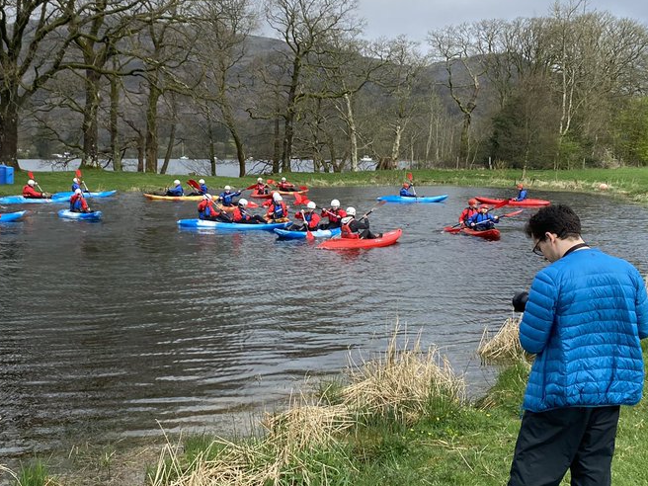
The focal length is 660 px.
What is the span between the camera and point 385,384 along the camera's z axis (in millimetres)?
8125

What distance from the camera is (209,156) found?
2313 inches

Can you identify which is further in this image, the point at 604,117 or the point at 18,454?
the point at 604,117

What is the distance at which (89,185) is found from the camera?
124 ft

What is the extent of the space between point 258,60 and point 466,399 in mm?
46054

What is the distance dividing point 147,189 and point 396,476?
34530 mm

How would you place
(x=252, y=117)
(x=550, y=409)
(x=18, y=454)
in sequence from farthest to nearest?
(x=252, y=117), (x=18, y=454), (x=550, y=409)

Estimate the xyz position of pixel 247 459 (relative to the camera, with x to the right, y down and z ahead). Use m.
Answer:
(-0.75, 2.04, 6.39)

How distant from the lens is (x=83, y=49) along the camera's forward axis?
1543 inches

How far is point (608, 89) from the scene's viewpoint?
205ft

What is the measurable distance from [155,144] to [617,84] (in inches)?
1748

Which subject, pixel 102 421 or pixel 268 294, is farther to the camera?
pixel 268 294

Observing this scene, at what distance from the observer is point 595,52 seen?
2355 inches

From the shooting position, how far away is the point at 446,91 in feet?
223

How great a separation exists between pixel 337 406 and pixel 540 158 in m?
53.9

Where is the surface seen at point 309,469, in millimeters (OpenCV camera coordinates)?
(-159, 2097, 6370)

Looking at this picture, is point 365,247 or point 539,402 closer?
point 539,402

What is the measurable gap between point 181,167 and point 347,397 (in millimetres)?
71372

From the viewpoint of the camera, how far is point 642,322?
4527mm

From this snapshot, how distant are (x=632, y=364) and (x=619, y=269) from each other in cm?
60

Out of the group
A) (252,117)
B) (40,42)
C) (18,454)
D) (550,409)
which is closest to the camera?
(550,409)

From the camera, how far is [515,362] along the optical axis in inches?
405

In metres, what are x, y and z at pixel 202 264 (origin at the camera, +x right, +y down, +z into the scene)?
(-3.47, 0.59, 18.64)
